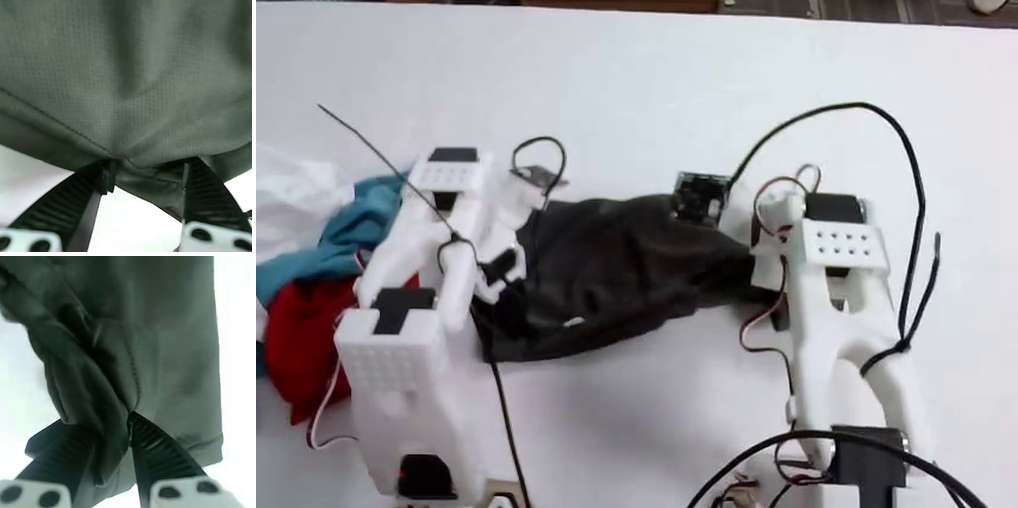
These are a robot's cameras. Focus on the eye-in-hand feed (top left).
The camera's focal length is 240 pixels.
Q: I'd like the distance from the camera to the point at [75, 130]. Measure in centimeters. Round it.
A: Depth: 10 centimeters.
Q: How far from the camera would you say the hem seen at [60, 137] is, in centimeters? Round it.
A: Somewhere near 11 centimeters.
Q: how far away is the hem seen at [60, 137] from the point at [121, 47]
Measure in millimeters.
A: 49 millimeters or so.
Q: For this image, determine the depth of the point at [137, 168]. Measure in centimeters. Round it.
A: It's roughly 13 centimeters from the lens.
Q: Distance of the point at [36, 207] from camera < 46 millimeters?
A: nope
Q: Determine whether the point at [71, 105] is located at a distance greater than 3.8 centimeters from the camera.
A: yep
